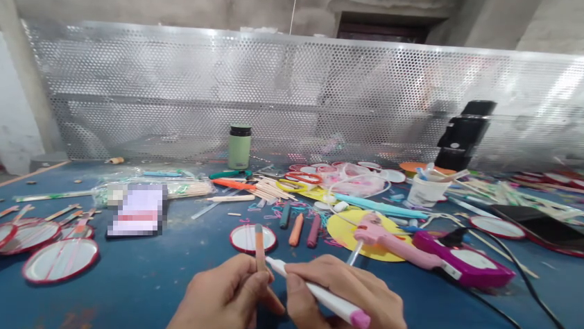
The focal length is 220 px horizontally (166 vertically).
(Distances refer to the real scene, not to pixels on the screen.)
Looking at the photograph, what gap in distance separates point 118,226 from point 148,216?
52mm

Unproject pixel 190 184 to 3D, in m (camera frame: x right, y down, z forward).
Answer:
(-0.235, 0.062, 0.465)

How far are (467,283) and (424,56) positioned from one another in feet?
2.507

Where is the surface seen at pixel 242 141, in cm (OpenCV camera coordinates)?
(-15.5, -9.5, 65.4)

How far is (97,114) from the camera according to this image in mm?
565

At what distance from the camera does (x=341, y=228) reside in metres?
0.406

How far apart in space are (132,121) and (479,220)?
3.096 ft

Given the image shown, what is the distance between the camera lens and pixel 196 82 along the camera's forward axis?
60.1 centimetres

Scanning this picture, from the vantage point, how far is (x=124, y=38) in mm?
481

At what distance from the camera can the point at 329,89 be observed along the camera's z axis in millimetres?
733

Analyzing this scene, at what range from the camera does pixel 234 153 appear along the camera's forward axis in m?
0.665

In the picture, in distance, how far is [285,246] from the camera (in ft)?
1.118

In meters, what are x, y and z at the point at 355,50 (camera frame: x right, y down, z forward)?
(0.176, -0.434, 0.675)

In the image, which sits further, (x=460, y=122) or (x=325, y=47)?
(x=460, y=122)

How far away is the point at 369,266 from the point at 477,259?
0.139 metres

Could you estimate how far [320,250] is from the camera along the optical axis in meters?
0.346

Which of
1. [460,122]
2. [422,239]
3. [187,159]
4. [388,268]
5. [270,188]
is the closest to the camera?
[388,268]

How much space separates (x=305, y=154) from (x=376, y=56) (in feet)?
1.566

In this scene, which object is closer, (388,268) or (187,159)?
(388,268)

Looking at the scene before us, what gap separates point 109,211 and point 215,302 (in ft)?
1.066

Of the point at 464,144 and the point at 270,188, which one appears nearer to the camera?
the point at 270,188

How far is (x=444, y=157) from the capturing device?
84.4 centimetres

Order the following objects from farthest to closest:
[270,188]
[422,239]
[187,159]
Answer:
[187,159], [270,188], [422,239]
